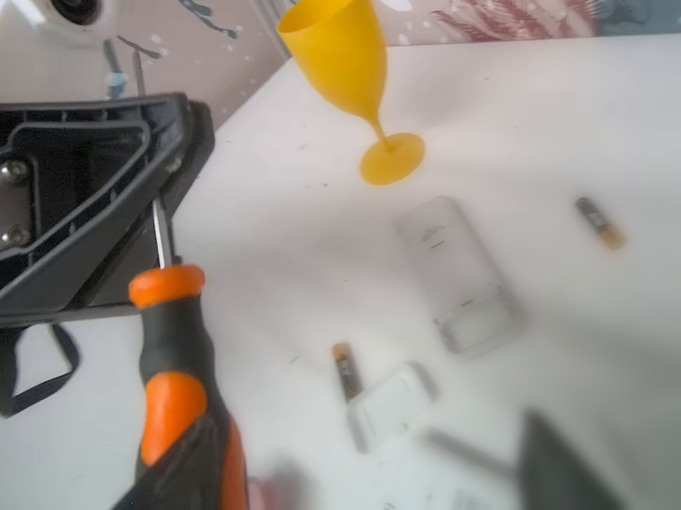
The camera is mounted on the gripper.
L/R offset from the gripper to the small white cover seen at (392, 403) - Right by 0.7 inches
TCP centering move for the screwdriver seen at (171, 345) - Left by 2.0 inches / up by 0.2 inches
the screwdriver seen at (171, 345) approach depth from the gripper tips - 0.8 inches
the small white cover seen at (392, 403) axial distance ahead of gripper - 5.0 inches
